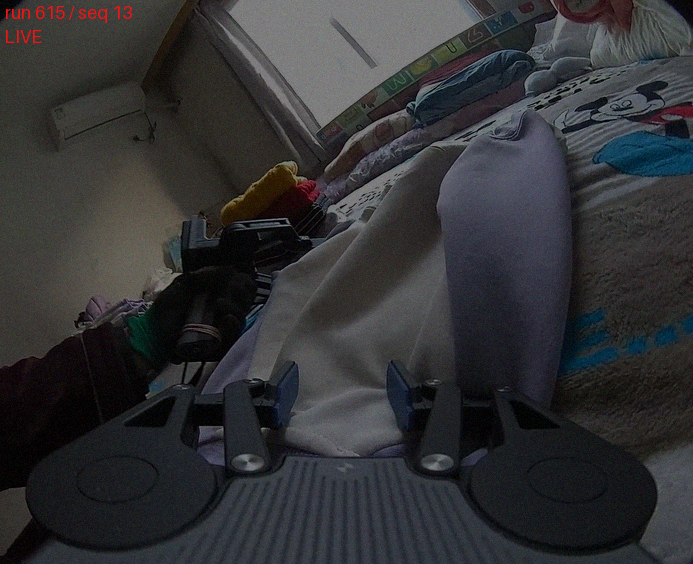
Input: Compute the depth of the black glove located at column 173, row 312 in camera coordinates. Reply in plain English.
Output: 324 millimetres from the camera.
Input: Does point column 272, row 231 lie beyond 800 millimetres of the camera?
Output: No.
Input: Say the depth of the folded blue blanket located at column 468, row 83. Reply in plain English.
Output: Its depth is about 988 millimetres.
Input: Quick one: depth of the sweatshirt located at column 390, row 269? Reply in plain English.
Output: 212 millimetres, roughly.
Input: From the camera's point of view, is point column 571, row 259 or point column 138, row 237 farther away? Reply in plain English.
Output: It would be point column 138, row 237.
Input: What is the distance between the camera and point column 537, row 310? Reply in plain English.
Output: Somewhere near 116 millimetres.
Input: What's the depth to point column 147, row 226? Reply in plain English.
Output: 1850 millimetres, roughly.
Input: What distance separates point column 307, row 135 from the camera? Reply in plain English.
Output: 1798 millimetres or so.
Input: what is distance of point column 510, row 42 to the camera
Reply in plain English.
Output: Its depth is about 1058 millimetres.
